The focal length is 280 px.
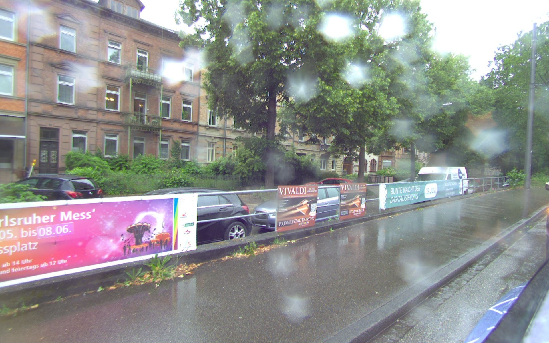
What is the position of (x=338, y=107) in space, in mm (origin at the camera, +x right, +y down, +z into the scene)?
(2750, -2383, 11597)

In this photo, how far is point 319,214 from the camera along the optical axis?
9.08 metres

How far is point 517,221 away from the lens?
766 cm

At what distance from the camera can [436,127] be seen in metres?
27.6

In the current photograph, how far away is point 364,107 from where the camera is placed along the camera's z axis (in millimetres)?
13388

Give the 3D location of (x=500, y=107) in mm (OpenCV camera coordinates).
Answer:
(26692, -6783, 33018)

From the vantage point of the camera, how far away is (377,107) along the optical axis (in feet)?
45.1

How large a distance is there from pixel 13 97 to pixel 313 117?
64.3 feet

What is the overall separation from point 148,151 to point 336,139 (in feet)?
53.0

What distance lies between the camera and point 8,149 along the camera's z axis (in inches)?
752

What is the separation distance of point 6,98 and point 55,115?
8.63ft

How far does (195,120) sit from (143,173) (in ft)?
25.9

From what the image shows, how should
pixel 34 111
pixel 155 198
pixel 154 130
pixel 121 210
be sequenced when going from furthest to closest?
pixel 154 130 > pixel 34 111 > pixel 155 198 > pixel 121 210

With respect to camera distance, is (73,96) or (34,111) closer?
(34,111)

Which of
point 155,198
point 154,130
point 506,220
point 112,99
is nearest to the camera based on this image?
point 155,198

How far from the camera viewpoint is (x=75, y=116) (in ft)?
68.2

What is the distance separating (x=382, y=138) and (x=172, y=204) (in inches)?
1261

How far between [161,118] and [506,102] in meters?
36.6

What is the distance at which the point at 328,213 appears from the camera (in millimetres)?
9466

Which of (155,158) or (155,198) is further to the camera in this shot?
(155,158)

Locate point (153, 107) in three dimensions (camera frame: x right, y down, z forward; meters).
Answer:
(-10.19, -5.01, 24.55)

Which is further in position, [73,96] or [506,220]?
[73,96]

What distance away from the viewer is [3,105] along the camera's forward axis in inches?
718
